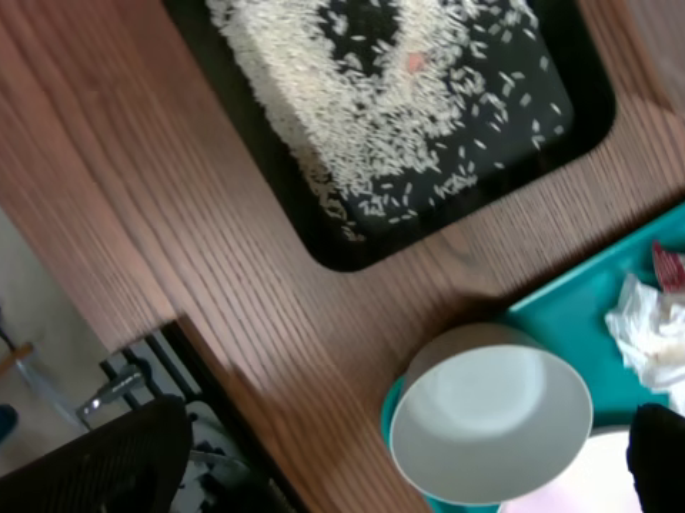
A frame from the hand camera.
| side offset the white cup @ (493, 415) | 5.8 cm right |
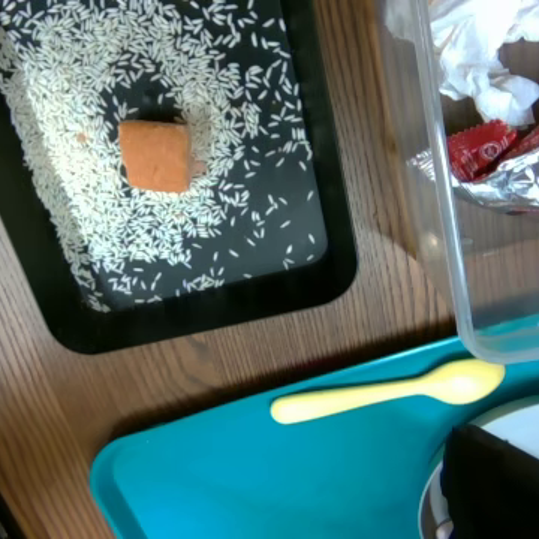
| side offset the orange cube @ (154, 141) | 3.2 cm left |
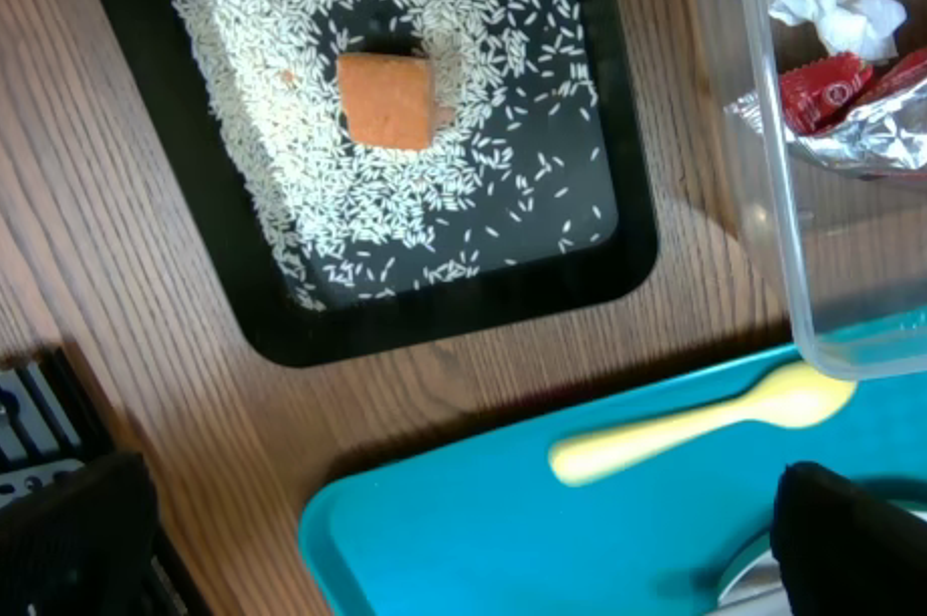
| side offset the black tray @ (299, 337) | 8.0 cm left |
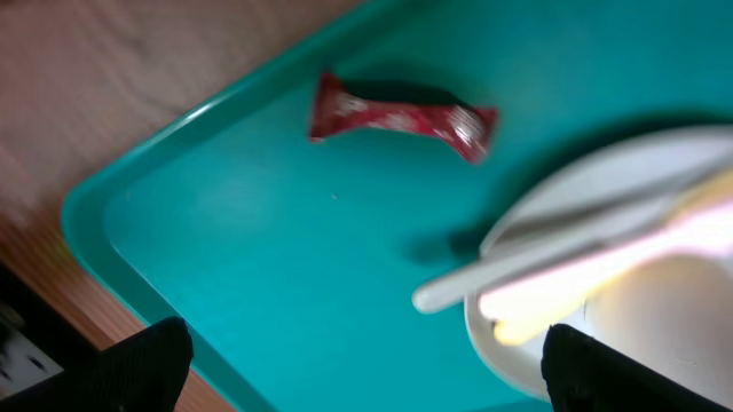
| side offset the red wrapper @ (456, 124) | 3.9 cm right |
